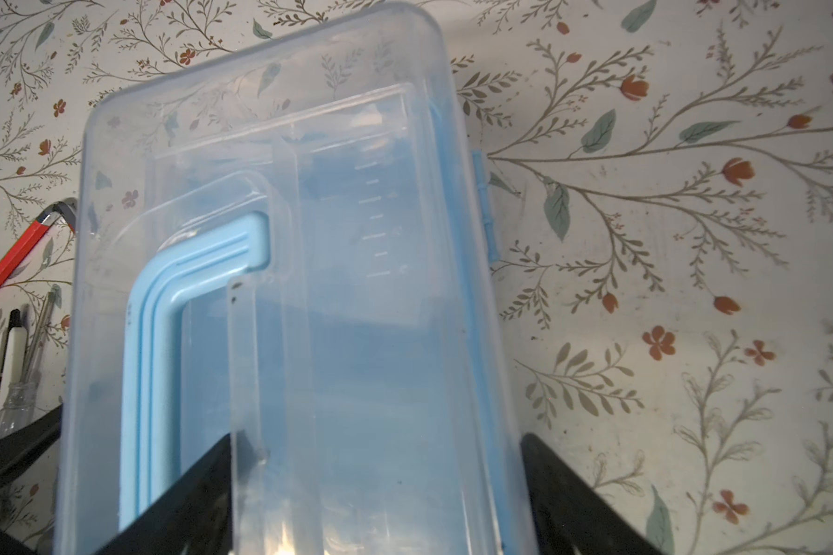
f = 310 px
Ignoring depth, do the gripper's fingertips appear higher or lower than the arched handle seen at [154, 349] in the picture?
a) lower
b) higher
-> a
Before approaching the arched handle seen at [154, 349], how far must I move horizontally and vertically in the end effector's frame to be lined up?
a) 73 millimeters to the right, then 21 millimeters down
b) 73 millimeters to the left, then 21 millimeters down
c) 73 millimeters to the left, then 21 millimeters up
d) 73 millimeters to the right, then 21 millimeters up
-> c
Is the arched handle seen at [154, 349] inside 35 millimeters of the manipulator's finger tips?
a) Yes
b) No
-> b
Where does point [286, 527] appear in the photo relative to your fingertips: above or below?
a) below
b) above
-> a
